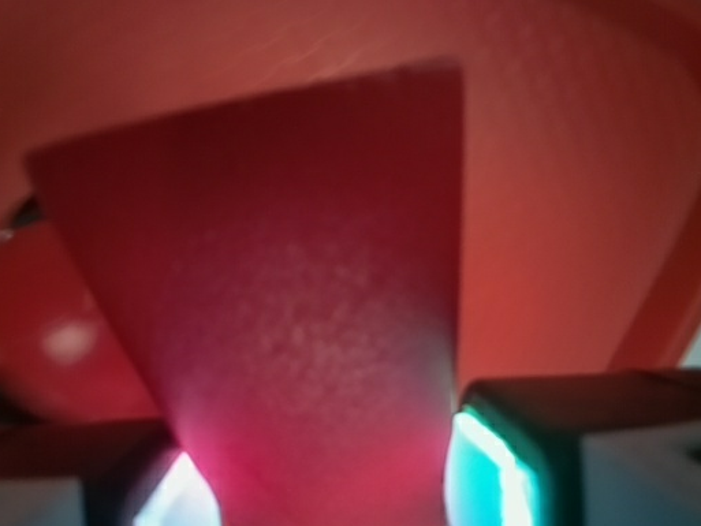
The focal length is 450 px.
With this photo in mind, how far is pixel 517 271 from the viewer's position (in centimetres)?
16.1

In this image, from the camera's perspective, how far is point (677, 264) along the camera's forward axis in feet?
0.516

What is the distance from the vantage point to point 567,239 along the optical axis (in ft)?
0.523

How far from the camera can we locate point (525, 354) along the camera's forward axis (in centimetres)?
17.0

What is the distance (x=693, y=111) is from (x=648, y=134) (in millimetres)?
18

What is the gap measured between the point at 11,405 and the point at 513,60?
8.36 inches

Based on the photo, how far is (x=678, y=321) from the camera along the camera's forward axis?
153 millimetres

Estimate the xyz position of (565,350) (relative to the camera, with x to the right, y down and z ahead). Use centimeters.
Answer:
(8.2, 3.3, 17.1)

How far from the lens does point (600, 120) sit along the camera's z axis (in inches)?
5.87

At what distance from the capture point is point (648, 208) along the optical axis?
6.20 inches

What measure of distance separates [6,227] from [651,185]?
0.722ft

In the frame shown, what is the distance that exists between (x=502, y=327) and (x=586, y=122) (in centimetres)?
7.5

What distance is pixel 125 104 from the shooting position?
0.445 ft

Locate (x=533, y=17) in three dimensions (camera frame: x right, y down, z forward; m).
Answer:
(0.056, -0.076, 0.139)

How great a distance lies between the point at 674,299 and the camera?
156 millimetres

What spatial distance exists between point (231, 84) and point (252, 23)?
0.018m

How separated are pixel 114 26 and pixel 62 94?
0.087 feet

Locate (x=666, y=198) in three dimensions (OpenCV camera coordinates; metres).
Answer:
(0.111, -0.023, 0.157)
